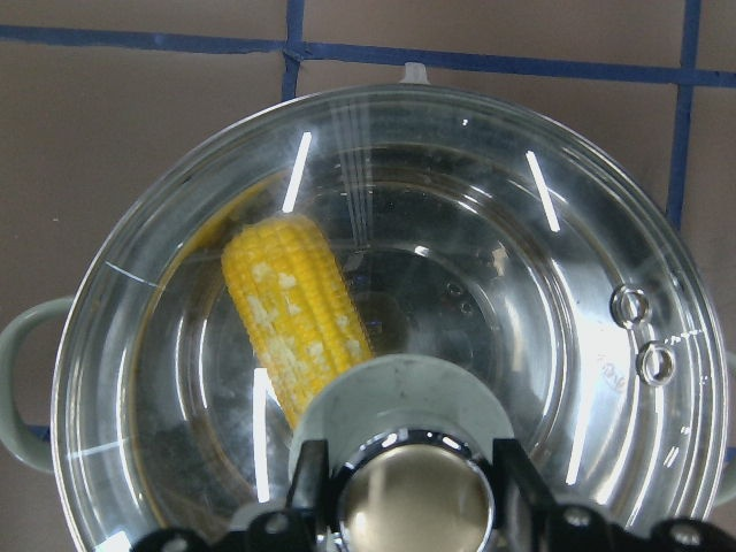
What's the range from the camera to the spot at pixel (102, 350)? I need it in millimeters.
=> 193 millimeters or so.
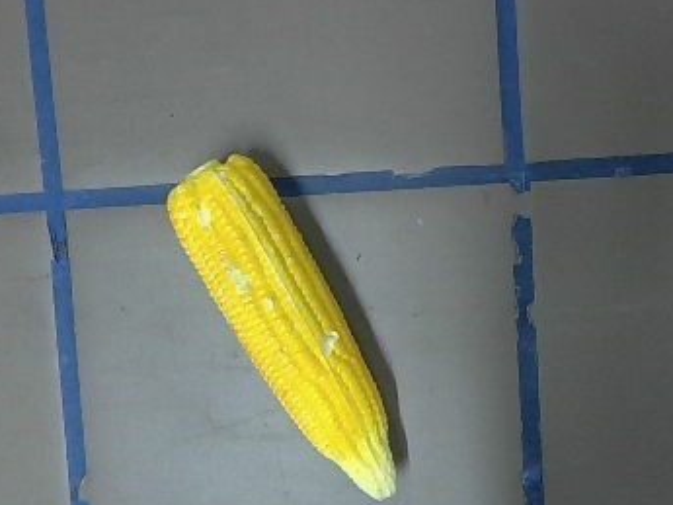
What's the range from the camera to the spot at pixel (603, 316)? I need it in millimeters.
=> 451 millimeters or so.
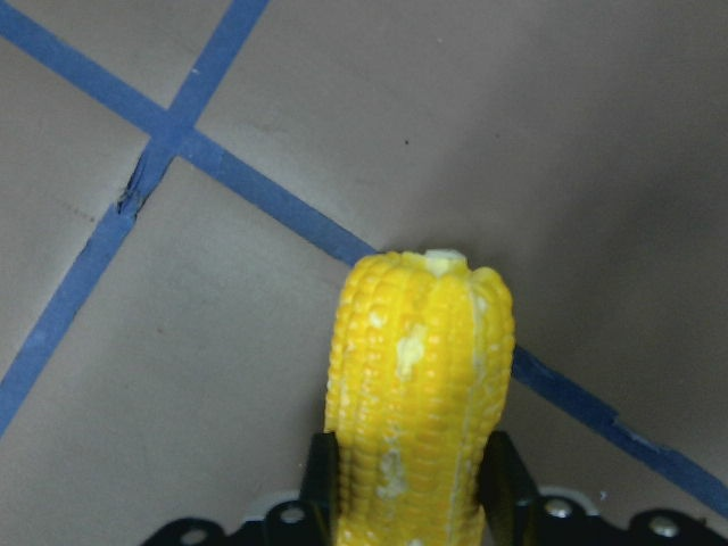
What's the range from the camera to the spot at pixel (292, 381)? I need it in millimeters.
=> 179 millimeters or so.
